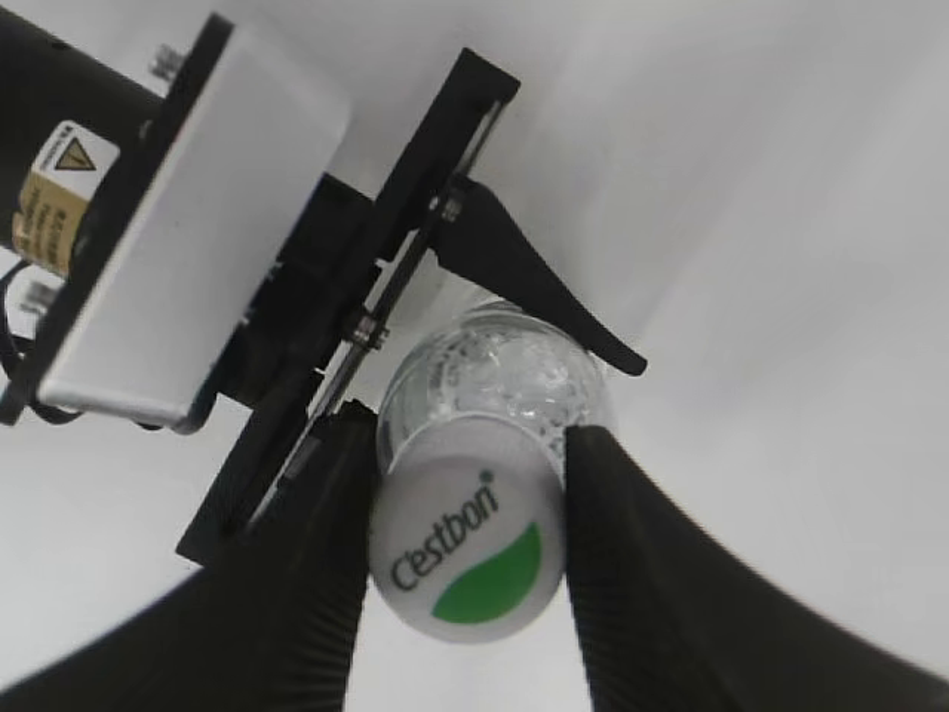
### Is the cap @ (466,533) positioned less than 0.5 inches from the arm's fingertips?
nope

